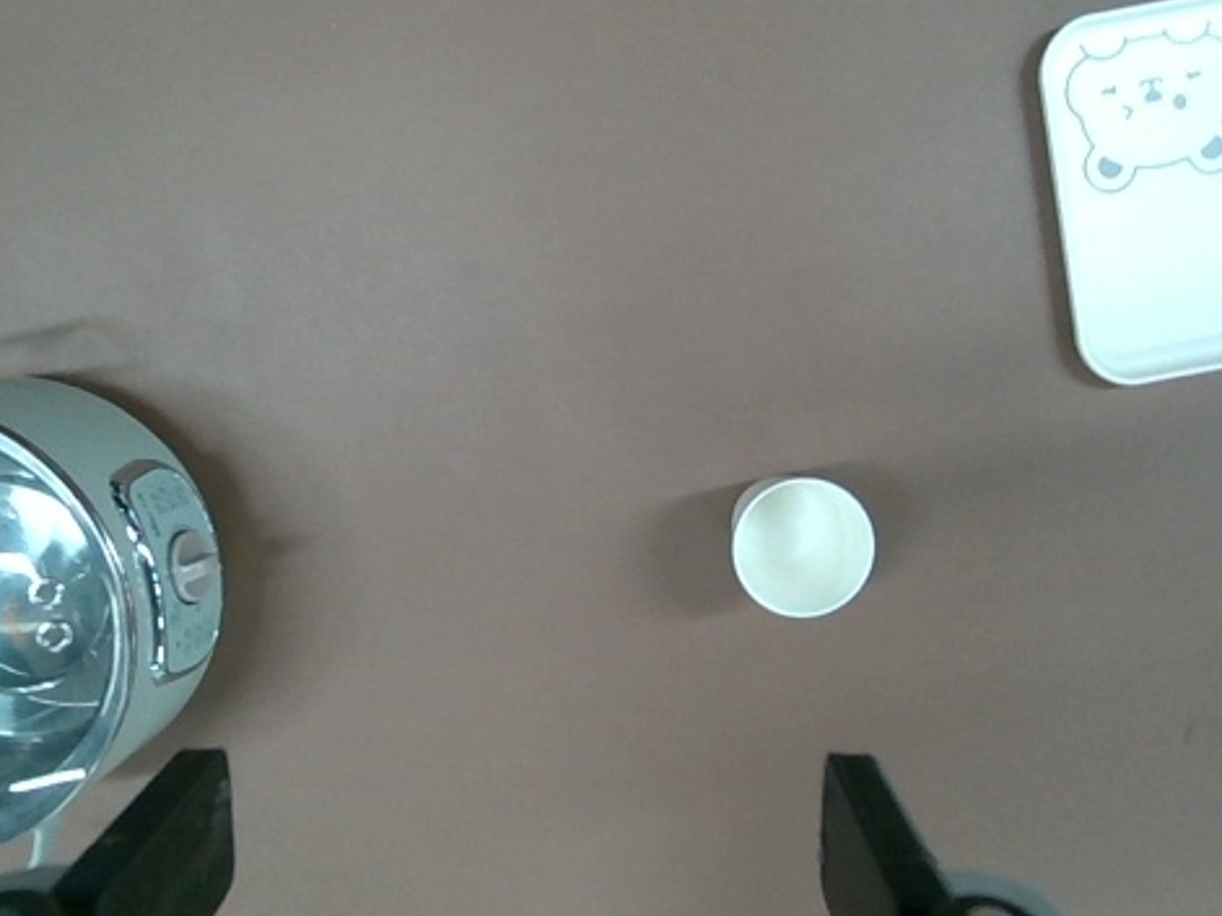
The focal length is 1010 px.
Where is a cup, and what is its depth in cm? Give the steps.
Location: (802, 541)
Endpoints: (732, 547), (875, 547)
Span in pixels = 875 - 732 = 143 px
Physical span ≈ 7.8 cm
Depth = focal length * physical span / span in pixels = 1010 * 7.8 / 143 = 55.1 cm
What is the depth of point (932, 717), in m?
0.641
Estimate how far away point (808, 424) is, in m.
0.626
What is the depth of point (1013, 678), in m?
0.638
